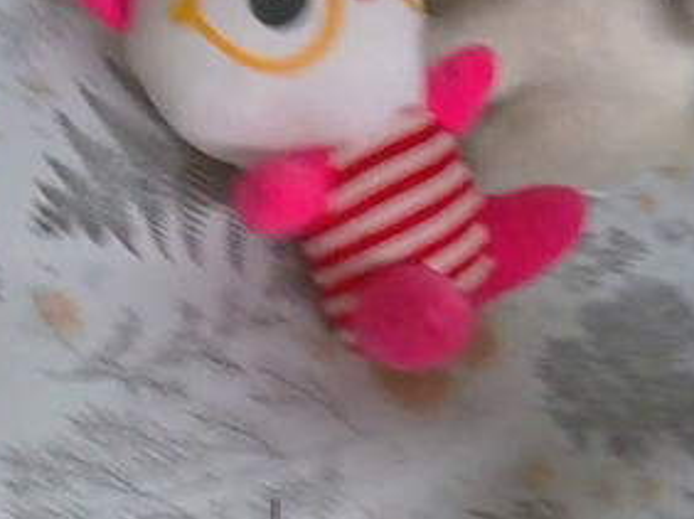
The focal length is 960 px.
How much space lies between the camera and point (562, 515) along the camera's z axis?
0.420 meters

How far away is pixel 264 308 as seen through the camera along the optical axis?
37.1cm

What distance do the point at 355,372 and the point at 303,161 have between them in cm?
9.2

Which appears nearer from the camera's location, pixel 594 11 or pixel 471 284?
pixel 471 284

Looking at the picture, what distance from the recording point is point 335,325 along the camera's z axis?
38.7 cm

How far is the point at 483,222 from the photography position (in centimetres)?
38.1

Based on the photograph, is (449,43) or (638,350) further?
(638,350)

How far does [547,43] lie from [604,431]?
7.07 inches

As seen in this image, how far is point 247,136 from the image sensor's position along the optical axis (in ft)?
1.126

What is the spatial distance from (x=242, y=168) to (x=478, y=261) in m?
0.097

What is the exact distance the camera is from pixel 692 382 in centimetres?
52.4

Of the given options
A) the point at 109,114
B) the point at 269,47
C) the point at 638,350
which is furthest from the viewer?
the point at 638,350

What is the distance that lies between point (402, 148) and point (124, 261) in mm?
108

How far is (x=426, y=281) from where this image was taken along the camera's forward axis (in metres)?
0.336

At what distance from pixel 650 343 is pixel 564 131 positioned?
0.129 meters

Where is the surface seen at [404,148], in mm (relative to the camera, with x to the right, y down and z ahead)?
(20, -39, 357)

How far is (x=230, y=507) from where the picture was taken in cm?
32.3

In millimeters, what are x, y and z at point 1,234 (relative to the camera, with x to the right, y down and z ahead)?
(-116, -9, 317)

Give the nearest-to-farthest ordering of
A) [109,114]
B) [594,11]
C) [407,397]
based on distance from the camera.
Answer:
[109,114]
[407,397]
[594,11]

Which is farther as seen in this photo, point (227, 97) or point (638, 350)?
point (638, 350)

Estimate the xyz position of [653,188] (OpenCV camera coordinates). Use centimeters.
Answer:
(17.7, -4.0, 58.4)

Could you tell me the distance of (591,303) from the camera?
499 mm

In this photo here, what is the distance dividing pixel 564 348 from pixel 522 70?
0.432 ft
